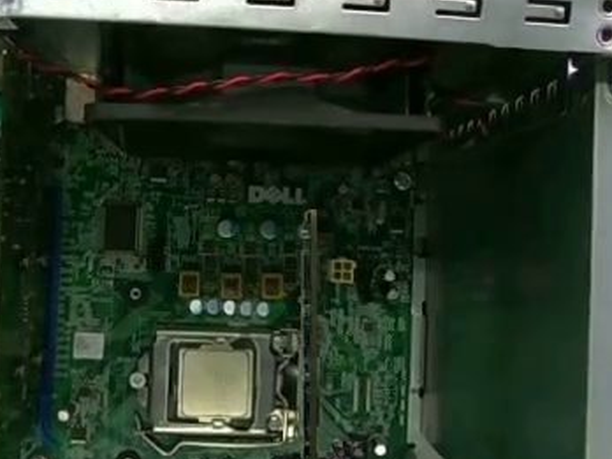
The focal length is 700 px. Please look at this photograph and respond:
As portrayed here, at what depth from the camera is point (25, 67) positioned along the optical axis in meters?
0.254

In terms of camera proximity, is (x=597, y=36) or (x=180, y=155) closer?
(x=597, y=36)

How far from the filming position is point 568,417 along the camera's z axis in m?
0.192

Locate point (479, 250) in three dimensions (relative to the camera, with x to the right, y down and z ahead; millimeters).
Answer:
(64, 8, 263)

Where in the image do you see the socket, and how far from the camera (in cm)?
(218, 384), 30.6 cm

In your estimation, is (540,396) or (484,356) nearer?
(540,396)

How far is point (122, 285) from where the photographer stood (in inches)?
12.09

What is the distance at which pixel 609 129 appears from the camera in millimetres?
183

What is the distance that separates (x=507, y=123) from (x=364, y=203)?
94mm

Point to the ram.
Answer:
(308,343)

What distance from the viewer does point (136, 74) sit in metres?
0.173

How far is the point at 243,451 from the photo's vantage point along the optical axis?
312mm

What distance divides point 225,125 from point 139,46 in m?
0.029

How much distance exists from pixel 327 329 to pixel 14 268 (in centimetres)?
13.8

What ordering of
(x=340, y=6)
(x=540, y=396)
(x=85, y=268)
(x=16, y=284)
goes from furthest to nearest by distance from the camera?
1. (x=85, y=268)
2. (x=16, y=284)
3. (x=540, y=396)
4. (x=340, y=6)

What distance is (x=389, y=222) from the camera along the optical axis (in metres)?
0.321

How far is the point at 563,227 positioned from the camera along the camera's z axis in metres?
0.199

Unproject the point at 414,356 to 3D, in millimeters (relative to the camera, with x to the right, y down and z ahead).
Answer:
(50, 58, 327)

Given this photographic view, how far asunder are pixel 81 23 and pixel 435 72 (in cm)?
9.7
